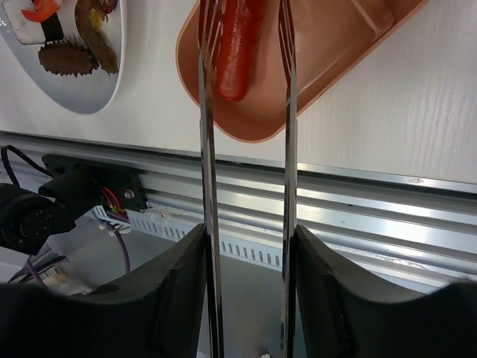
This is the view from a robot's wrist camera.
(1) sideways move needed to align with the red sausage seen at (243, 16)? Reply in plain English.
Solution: Just about 0.5 cm to the left.
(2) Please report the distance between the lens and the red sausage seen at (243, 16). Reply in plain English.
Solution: Maybe 21.2 cm.
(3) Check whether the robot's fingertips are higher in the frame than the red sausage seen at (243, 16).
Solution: No.
